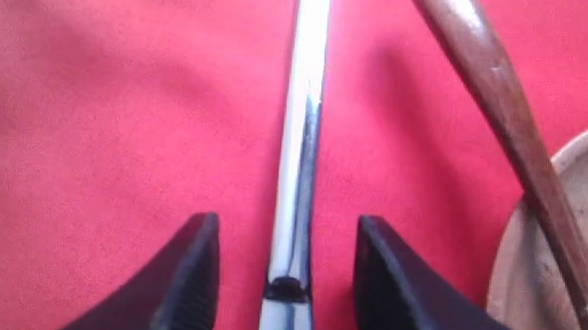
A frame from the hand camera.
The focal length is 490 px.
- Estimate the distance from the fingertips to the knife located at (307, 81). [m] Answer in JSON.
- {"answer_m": 0.049}
